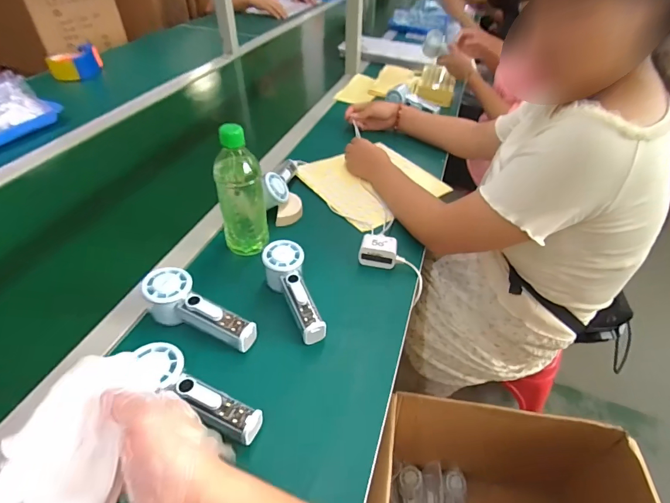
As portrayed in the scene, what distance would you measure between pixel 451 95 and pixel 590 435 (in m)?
0.946

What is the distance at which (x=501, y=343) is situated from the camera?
70.6 centimetres

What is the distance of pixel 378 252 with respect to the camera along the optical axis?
61.6cm

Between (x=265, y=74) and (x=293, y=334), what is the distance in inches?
71.00

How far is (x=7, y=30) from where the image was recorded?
159.4 cm

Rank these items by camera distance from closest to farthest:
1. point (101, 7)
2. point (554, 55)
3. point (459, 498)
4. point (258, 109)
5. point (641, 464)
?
1. point (554, 55)
2. point (641, 464)
3. point (459, 498)
4. point (101, 7)
5. point (258, 109)

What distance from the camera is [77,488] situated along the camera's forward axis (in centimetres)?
32.7

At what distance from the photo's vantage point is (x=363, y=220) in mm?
709

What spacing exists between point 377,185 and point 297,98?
1619 mm

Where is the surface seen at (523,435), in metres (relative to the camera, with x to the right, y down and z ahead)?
(0.485, 0.471, 0.957)

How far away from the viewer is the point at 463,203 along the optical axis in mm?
610

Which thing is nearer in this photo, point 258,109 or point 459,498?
point 459,498

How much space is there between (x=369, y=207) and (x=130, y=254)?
0.639 m

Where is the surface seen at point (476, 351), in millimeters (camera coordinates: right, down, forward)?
(277, 195, 738)

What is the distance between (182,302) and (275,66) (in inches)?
71.03

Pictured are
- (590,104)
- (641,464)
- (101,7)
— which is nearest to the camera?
(590,104)

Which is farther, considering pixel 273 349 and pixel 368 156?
pixel 368 156

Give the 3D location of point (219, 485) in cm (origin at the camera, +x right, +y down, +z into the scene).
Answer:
(-8.6, 17.6, 30.7)

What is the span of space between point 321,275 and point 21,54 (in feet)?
5.728

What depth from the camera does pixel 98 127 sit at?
981mm

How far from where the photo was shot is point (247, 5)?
182.5 cm

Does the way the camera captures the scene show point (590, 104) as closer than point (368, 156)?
Yes

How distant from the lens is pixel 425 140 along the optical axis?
3.083 ft
